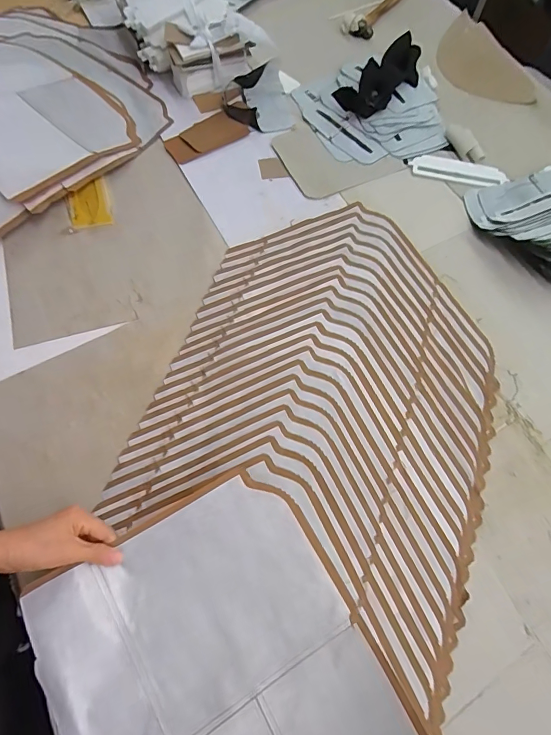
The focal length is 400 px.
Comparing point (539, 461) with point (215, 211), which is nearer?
point (539, 461)

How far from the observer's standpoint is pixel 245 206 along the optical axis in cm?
75.5

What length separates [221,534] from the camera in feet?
1.561

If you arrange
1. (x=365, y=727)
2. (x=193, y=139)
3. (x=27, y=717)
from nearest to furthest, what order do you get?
(x=365, y=727)
(x=27, y=717)
(x=193, y=139)

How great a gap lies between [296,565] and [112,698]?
0.232m

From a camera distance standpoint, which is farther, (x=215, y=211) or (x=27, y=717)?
(x=215, y=211)

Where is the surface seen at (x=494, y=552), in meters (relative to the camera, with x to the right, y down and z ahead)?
(0.297, 0.251, 0.549)

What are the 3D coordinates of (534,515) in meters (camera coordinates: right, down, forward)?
(0.359, 0.205, 0.562)

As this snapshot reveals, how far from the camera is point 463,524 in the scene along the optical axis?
0.542 metres

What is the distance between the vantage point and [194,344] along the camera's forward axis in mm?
637

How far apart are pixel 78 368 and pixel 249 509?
336 mm

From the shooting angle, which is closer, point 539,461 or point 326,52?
point 539,461

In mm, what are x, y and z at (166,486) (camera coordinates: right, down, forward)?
(-147, 160, 546)

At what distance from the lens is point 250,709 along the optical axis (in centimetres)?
43.1

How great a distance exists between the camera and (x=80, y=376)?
0.603 meters

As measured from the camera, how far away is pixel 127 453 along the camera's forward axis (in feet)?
1.865

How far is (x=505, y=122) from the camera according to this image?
94.0 centimetres

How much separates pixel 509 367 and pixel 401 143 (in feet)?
1.692

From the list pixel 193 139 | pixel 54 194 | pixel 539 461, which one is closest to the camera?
pixel 539 461

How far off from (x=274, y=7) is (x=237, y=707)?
4.684 feet

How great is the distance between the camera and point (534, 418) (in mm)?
617

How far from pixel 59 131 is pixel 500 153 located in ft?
3.188

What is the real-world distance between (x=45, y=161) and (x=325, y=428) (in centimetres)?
73.3
